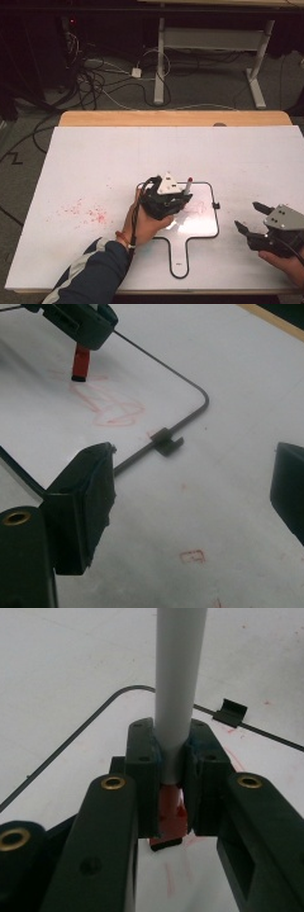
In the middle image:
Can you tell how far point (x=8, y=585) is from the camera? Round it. 5 centimeters
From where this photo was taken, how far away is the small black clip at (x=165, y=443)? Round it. 20 centimeters
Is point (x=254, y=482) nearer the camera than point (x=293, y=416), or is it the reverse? point (x=254, y=482)
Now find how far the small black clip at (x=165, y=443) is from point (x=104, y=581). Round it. 10 centimeters
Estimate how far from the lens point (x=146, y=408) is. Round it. 22 centimeters
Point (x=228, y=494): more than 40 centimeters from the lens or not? no
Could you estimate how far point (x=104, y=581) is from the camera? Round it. 14 centimeters
